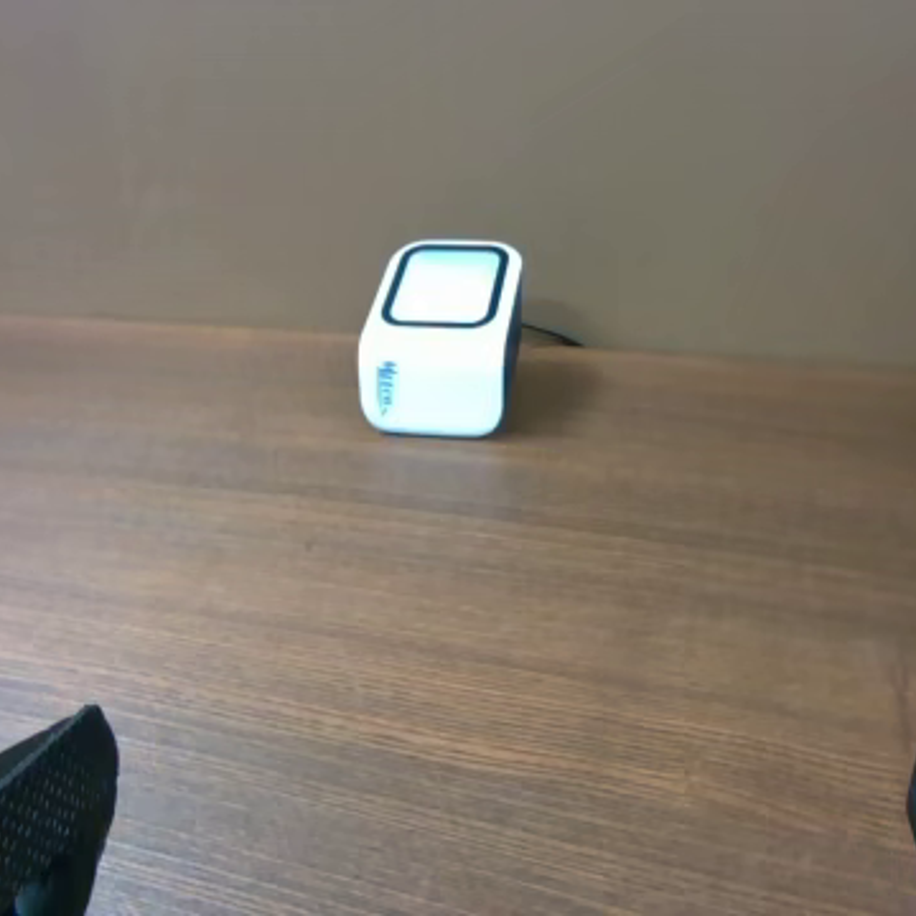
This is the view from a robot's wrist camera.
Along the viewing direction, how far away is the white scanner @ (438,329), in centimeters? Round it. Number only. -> 49
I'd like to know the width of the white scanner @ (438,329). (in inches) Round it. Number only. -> 4
